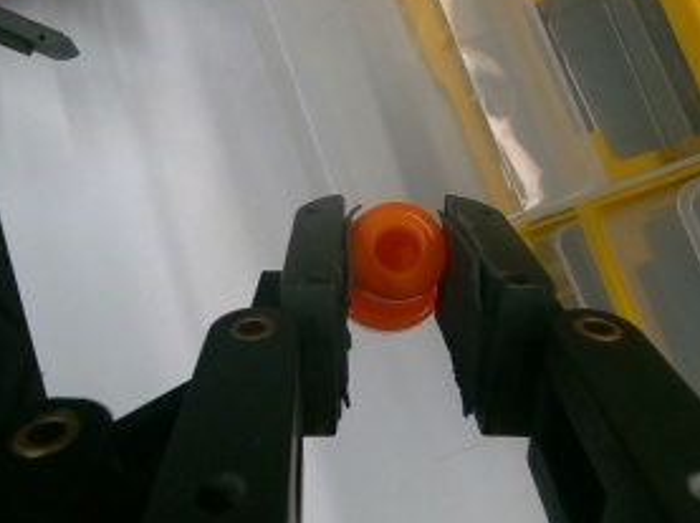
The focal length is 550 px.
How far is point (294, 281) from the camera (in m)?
0.08
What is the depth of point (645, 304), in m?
0.22
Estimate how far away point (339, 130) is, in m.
0.35
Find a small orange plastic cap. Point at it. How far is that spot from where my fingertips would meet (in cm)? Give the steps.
Where the fingertips would meet: at (393, 261), depth: about 11.2 cm
Small orange plastic cap: at (398, 236), depth: about 10.2 cm
Forward = object depth - fingertip depth = 10.2 - 11.2 = -1.0 cm
Right of the fingertips: about 0.0 cm
Down from the fingertips: about -0.5 cm
Total distance = sqrt(forward^2 + right^2 + down^2) = sqrt((-1.0)^2 + 0.0^2 + (-0.5)^2) = 1.1 cm
